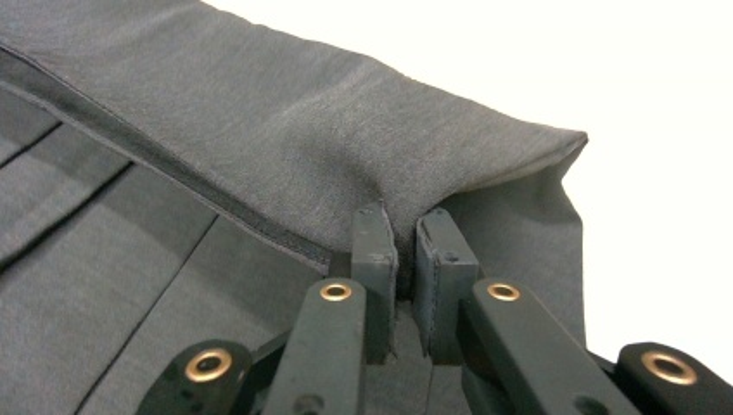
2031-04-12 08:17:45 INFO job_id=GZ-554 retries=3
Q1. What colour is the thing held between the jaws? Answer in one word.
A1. Grey

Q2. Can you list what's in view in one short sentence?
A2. A dark gripper with two jaws is pinching a piece of grey pleated fabric against a bright white background.

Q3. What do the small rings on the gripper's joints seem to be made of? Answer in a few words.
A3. Brass or copper-coloured metal

Q4. please estimate depth for the fabric at x=393, y=203
In centimetres, please. No need to be exact.
A4. Around 12 cm

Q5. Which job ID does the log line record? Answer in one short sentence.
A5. The job ID is GZ-554.

Q6. What's the range from the camera to the spot at pixel x=624, y=175 (centimetres)? No need to be exact.
A6. Around 20 cm

